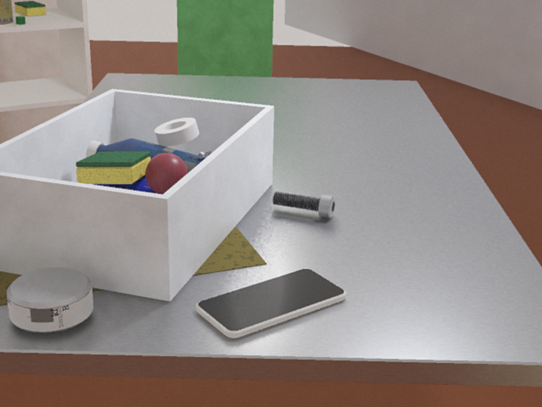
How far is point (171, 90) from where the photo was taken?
1706 mm

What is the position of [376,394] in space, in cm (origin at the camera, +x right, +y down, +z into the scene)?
(23.4, 42.4, 177.1)

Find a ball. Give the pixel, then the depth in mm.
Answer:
(164, 172), 947 mm

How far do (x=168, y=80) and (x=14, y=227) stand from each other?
3.083ft

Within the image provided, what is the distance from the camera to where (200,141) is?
1202 mm

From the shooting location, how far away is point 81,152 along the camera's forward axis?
3.749ft

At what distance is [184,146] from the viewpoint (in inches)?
47.78

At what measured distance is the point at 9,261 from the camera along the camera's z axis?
0.912 m

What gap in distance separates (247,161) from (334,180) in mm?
204

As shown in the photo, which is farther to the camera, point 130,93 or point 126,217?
point 130,93

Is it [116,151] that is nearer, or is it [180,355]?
[180,355]

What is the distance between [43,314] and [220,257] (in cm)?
24.8

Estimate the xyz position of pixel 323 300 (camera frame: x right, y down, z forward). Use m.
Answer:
(0.056, 0.105, 0.862)

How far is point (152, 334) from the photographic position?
806mm

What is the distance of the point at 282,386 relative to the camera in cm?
179.2

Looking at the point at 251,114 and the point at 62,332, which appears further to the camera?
the point at 251,114

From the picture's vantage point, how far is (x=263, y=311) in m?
0.837

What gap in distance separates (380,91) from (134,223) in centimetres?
101.3
